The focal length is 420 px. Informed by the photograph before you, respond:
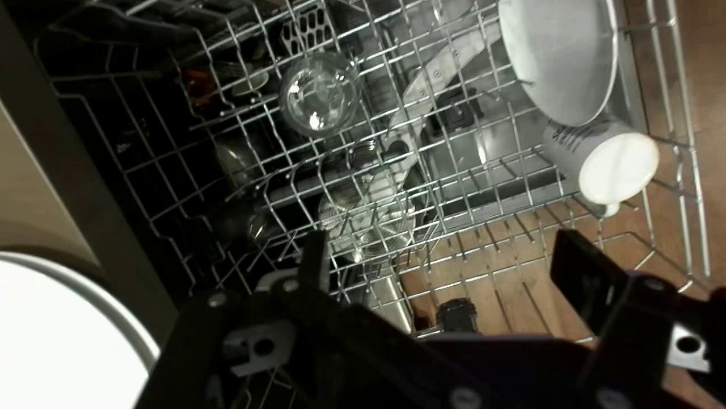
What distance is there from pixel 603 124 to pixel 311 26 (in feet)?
1.19

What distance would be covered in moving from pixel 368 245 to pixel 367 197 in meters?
0.07

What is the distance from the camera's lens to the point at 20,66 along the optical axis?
269mm

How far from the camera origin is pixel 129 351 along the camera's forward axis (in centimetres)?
28.1

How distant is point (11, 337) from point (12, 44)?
198 millimetres

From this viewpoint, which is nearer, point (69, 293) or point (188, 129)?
point (69, 293)

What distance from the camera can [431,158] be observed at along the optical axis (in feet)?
1.91

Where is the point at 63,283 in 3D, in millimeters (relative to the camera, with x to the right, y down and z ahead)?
(-198, 51, 273)

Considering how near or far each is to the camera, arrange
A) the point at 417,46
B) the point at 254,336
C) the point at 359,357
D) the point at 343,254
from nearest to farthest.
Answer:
the point at 359,357 → the point at 254,336 → the point at 417,46 → the point at 343,254

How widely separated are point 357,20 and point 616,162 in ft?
1.13

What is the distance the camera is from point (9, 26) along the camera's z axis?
27.0 centimetres

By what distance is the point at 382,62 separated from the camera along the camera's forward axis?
546mm

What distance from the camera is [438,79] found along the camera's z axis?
0.55m

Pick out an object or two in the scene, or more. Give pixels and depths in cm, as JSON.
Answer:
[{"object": "cup", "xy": [609, 162], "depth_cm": 42.7}]

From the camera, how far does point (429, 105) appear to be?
55.7cm

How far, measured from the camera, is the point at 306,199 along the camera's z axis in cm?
58.1

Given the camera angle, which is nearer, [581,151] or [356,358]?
[356,358]

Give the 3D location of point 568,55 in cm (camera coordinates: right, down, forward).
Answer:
(18.9, -14.0, 38.8)
